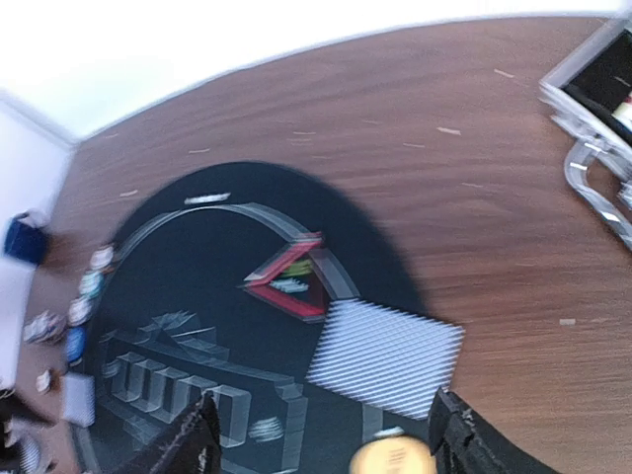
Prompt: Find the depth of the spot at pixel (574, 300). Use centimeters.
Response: 17.4

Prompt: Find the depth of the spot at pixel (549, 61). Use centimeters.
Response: 23.6

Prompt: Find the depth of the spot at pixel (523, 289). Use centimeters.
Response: 19.2

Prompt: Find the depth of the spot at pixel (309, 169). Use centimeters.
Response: 29.9

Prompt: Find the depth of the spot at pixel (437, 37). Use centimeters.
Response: 30.0

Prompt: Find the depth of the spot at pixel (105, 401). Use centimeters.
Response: 30.5

